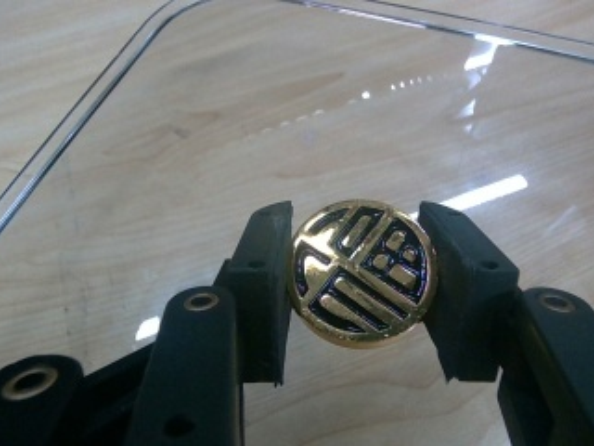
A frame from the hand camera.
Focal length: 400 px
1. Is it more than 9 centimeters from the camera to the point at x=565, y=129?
Yes.
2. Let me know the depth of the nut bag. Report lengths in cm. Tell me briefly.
I don't see the nut bag anywhere in the frame.
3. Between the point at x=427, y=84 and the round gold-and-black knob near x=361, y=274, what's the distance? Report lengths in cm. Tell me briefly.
From the point at x=427, y=84 to the round gold-and-black knob near x=361, y=274 it is 16.2 centimeters.
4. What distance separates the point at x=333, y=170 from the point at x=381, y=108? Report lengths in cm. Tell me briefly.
As the crow flies, the point at x=333, y=170 to the point at x=381, y=108 is 4.7 centimeters.
